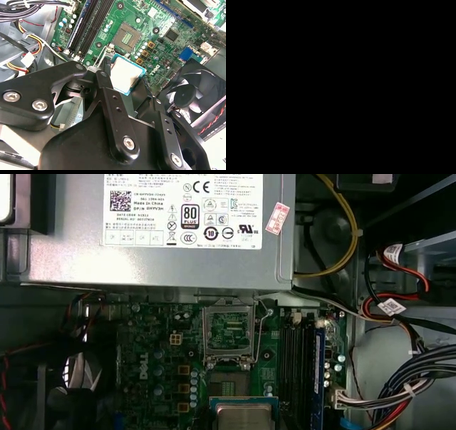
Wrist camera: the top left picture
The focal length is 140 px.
The true width of the motherboard socket @ 127,35 is 4.1 cm.
Looking at the cpu @ 127,74 and the motherboard socket @ 127,35, the camera sits closer to the cpu.
Looking through the camera, the green motherboard @ 169,21 is about 24.0 cm away.
